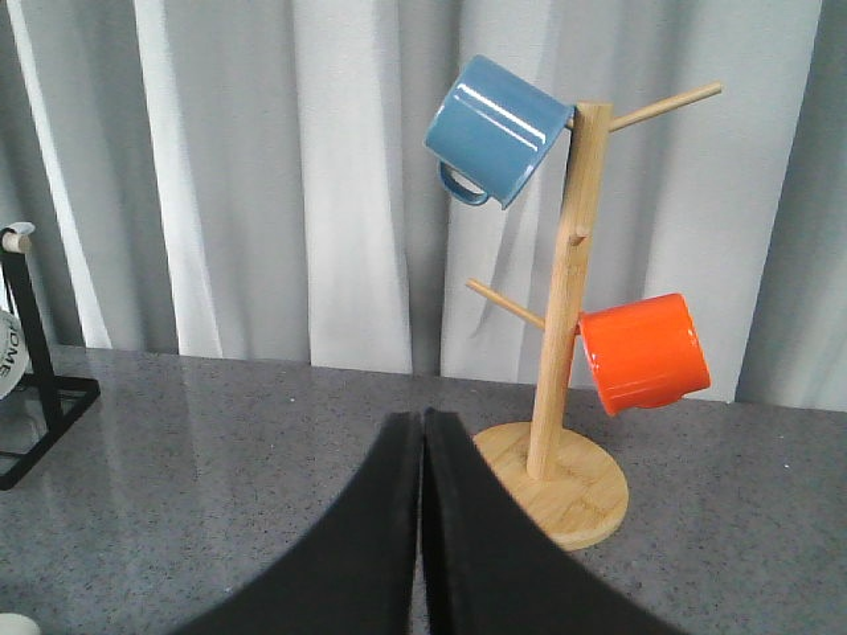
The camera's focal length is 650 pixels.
Tell me how wide the cup at 495,126 is.
(A) 5 centimeters (B) 7 centimeters
Answer:
(B) 7 centimeters
I'd like the distance from the camera to the cup at 495,126.
(A) 65 centimeters (B) 12 centimeters (C) 37 centimeters (D) 22 centimeters
Answer:
(C) 37 centimeters
